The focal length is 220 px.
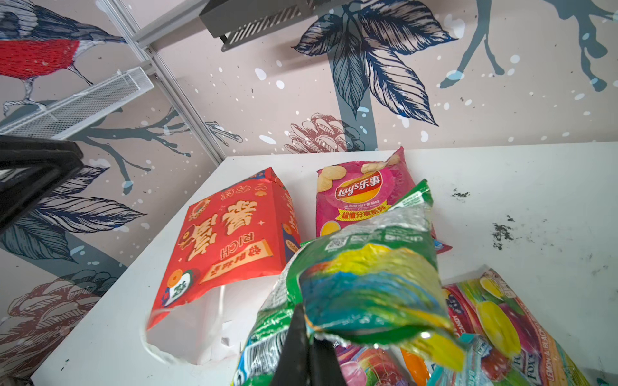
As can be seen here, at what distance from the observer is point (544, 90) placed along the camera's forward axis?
1.281 ft

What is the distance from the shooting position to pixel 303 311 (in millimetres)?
85

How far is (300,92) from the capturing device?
58.8cm

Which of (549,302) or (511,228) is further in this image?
(511,228)

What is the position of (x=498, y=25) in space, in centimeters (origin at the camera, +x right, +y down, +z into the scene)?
(31.7, -25.7, 36.2)

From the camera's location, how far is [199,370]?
354 mm

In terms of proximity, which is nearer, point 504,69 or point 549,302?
point 549,302

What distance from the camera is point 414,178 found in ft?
1.57

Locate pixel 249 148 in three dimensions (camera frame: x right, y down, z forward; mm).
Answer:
(-218, -145, 814)

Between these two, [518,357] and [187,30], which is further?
[187,30]

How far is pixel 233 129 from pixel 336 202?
53.4 centimetres

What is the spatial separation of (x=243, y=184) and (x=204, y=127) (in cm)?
51.5

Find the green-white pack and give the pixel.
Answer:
[361,284]

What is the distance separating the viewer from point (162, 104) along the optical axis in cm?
72.4

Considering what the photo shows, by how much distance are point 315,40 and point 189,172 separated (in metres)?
0.62

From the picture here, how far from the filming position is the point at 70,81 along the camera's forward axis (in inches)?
21.36

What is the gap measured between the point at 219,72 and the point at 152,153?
1.086 ft

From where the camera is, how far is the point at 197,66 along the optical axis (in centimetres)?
65.9
